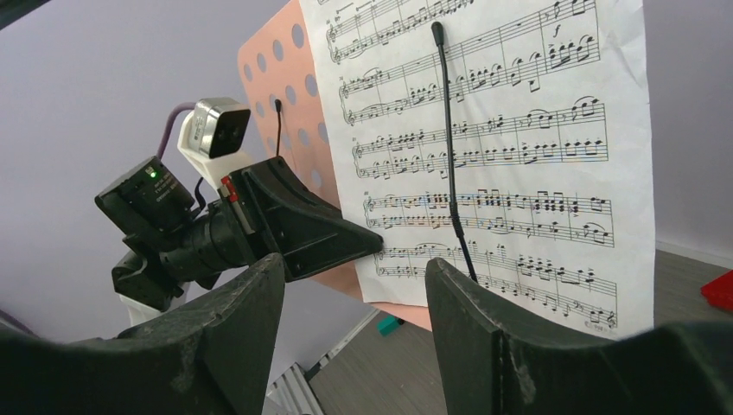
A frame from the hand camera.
Comparing the spot at <557, 300> and the spot at <433, 220>, the more distant object is the spot at <433, 220>.
The estimated depth of the spot at <605, 60> from the camera is 0.150 meters.
In the comparison between the spot at <22, 296> and the spot at <478, 262>, the closer to the camera is the spot at <478, 262>.
The range from the camera to the spot at <217, 274> is 0.366 meters.
The distance from the camera to the spot at <638, 151> is 0.151 meters.
